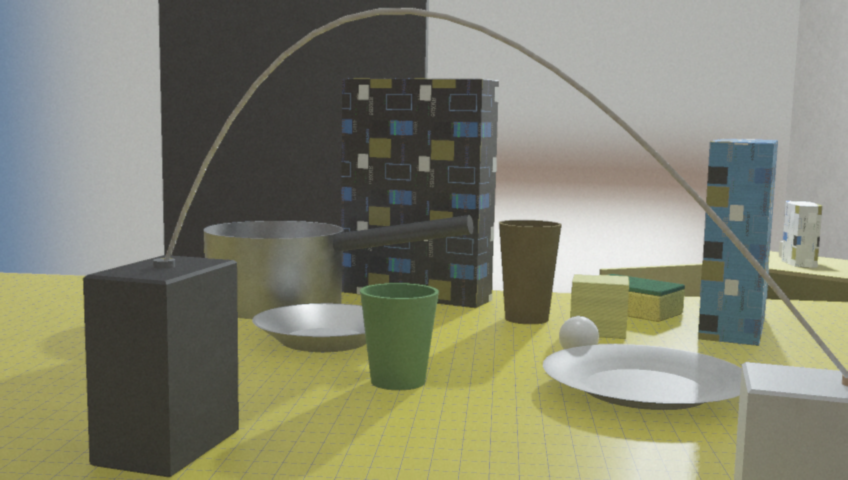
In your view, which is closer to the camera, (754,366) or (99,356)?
(754,366)

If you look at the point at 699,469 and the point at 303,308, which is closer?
the point at 699,469

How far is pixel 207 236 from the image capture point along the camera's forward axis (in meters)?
1.050

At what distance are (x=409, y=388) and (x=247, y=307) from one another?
32.0cm

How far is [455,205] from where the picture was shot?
1.101m

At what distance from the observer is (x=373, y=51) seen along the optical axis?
2.751m

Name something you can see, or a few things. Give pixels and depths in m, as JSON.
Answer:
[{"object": "pot", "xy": [304, 259], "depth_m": 1.028}, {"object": "cup", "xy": [398, 333], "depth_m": 0.758}]

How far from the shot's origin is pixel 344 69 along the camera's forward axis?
2.767m

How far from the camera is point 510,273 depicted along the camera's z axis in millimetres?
1022

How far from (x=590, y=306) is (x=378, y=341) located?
30.1 centimetres

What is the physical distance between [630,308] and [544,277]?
13.0cm

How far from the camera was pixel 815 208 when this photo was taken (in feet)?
7.918

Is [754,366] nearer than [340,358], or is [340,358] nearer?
[754,366]

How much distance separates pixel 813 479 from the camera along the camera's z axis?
18.84 inches

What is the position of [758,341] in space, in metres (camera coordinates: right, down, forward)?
(0.356, 0.108, 0.946)

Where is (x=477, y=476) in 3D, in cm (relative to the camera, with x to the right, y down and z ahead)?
(3.6, 15.7, 59.1)

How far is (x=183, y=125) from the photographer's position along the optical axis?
283.7 cm
